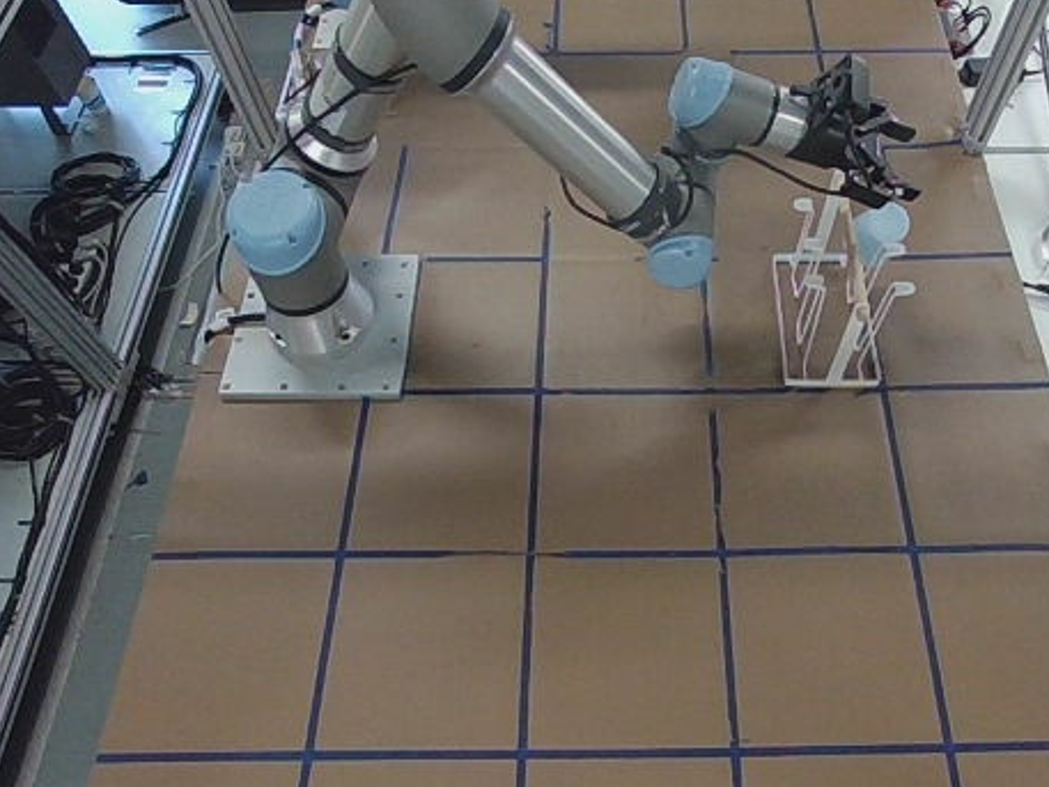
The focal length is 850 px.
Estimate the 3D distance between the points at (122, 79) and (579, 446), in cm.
221.5
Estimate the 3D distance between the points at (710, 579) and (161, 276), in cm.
182.8
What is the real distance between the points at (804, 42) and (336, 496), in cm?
115.8
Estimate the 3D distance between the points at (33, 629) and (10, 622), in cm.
4.8
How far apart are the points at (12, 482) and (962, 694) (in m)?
1.946
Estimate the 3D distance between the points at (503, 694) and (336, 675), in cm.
19.9
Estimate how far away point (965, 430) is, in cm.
114.5
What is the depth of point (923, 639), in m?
1.004
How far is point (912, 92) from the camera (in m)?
1.485
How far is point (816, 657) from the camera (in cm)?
99.7
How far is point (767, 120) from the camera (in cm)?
97.4
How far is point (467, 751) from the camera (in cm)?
94.7
